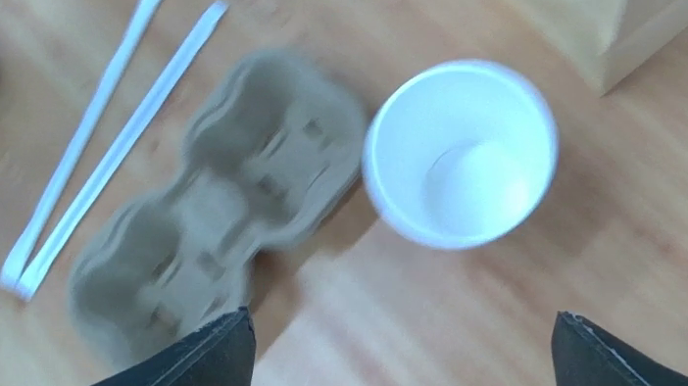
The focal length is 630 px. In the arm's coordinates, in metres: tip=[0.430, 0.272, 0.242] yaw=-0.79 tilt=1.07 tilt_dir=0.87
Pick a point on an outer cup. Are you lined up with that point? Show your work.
Outer cup: at (462, 146)
Where the gripper would land, going straight down: (472, 352)
Error right in the image ~ 0.004 m
Error up in the image ~ 0.092 m
Image right, in the arm's axes = (cos(yaw), sin(yaw)) = (cos(-0.79), sin(-0.79)) = (0.704, -0.710)
Image up, in the arm's axes = (-sin(yaw), cos(yaw)) = (0.710, 0.704)
Move = error right * image right + error up * image up = 0.004 * (0.704, -0.710) + 0.092 * (0.710, 0.704) = (0.068, 0.062) m
Target = tip + move = (0.430, 0.272) + (0.068, 0.062) = (0.498, 0.334) m
Distance to move = sqrt(0.068**2 + 0.062**2) = 0.092 m
Lined up (within 0.02 m)? 0.092 >= 0.02, so no
